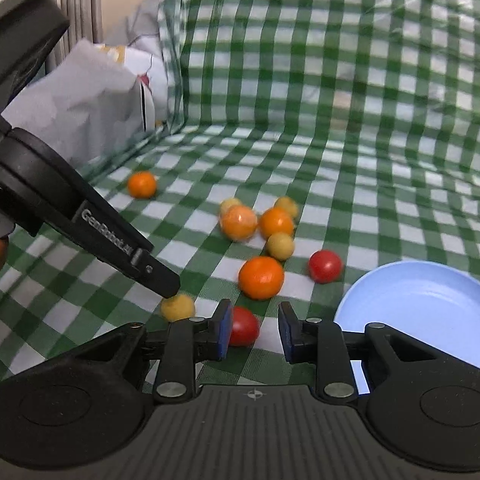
Q: To bring the small yellow fruit @ x=280, y=245 to the green-and-white checked cloth @ x=405, y=113, is the motion to the right or to the left in the image?
A: Right
Q: To reach the red tomato @ x=325, y=264, which way would the smooth round blue plate @ x=432, y=302 need to slide across the image, right or left?
A: Left
Q: to bring the green-and-white checked cloth @ x=405, y=113 to the red tomato @ x=325, y=264, closer to camera or farther from camera?
A: Closer
Q: Depth check: is the smooth round blue plate @ x=432, y=302 closer to or farther from the camera than the green-and-white checked cloth @ x=405, y=113 is? Answer closer or farther.
A: Closer
Q: Measured from the smooth round blue plate @ x=432, y=302, is the green-and-white checked cloth @ x=405, y=113 up or down in the camera frame?
A: Up
Q: If the robot picked up the green-and-white checked cloth @ x=405, y=113 and carried it to the small yellow fruit @ x=280, y=245, would that object end up farther from the camera or closer to it than where it started?
A: Closer
Q: Does the red tomato @ x=325, y=264 have a width smaller than 0.05 m? Yes or no?
A: Yes
Q: With the green-and-white checked cloth @ x=405, y=113 as the reference, is the small yellow fruit @ x=280, y=245 down or up on screen?
A: Down
